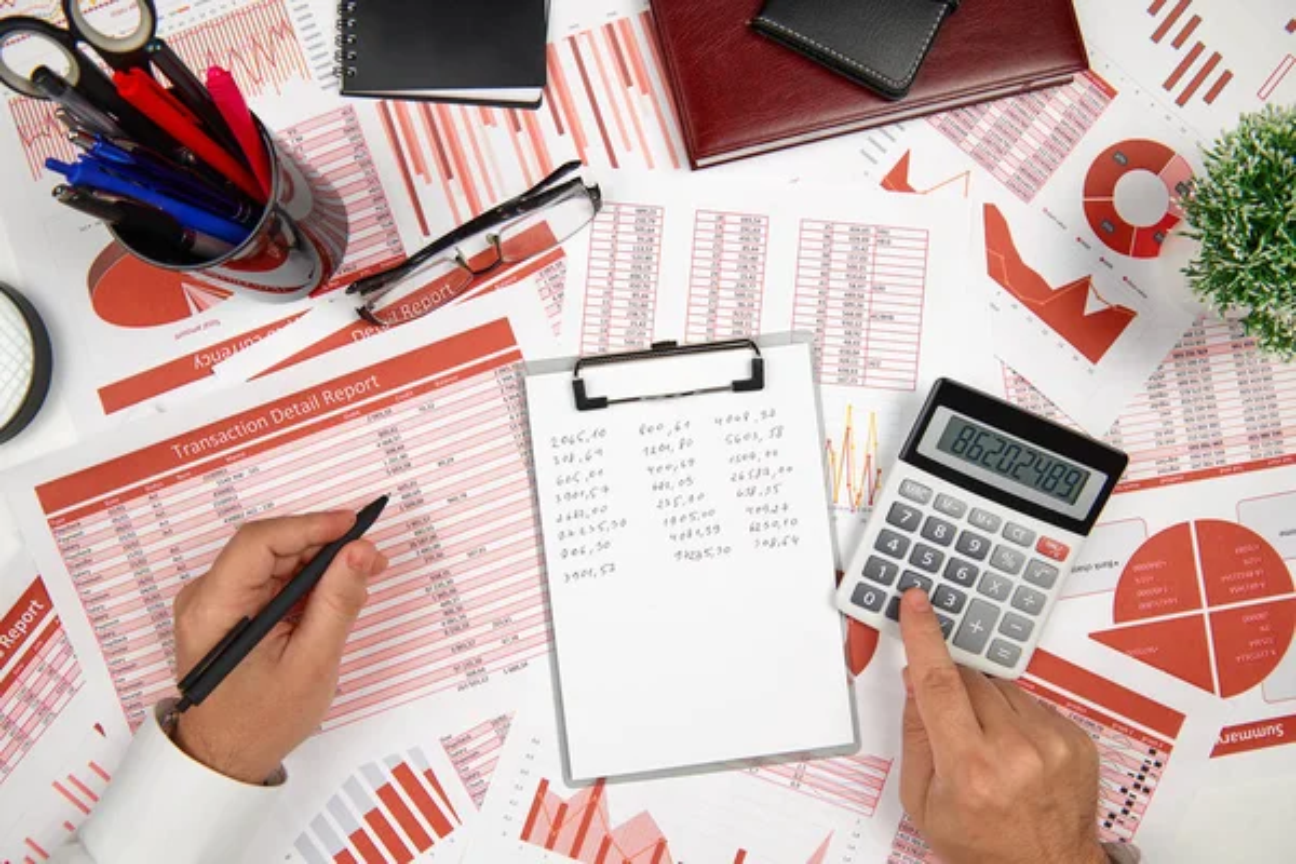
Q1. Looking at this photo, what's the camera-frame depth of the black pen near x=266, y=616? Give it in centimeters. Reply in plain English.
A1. Relative to the camera, the black pen near x=266, y=616 sits at a depth of 54.5 cm.

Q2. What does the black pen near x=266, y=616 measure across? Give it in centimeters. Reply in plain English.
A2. The black pen near x=266, y=616 measures 0.9 cm across.

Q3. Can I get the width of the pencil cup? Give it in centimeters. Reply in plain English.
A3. A gripper closing on the pencil cup needs an opening of about 8.6 cm.

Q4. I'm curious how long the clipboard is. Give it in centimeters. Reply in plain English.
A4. The estimate for the length of the clipboard is 21.6 cm.

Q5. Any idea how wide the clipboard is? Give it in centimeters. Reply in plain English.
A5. The estimated width of the clipboard is 14.5 cm.

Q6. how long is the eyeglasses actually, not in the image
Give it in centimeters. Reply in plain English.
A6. From one end to the other, the eyeglasses are roughly 13.7 cm.

